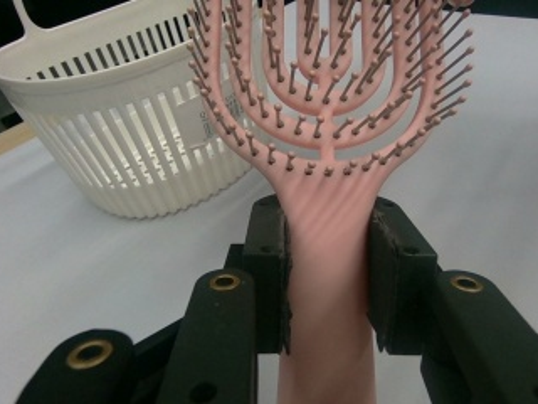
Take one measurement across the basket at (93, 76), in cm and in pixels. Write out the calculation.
Physical span ≈ 13.6 cm
Edges: (79, 20), (155, 216)
Span in the image = √((155 − 79)² + (216 − 20)²) = 210 px
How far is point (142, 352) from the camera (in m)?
0.064
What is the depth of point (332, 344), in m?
0.086
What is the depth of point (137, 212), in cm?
23.6
